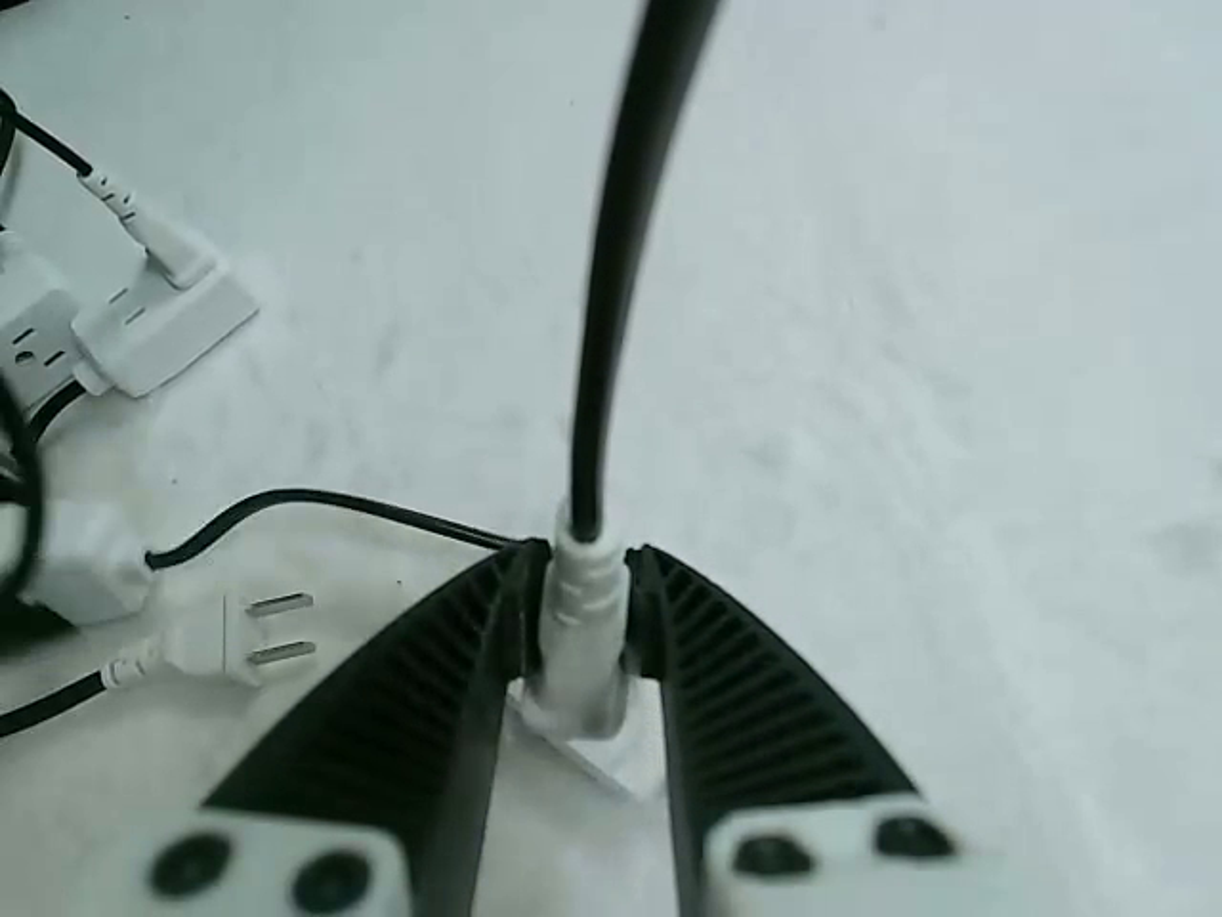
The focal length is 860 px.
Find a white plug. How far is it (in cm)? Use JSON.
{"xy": [577, 633], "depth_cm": 12.7}
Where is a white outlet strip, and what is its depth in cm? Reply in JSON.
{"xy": [163, 321], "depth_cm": 24.9}
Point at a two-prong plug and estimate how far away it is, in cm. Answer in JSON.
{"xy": [231, 640], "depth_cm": 21.6}
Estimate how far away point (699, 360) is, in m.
0.233
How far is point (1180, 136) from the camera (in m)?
0.238
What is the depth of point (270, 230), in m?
0.286
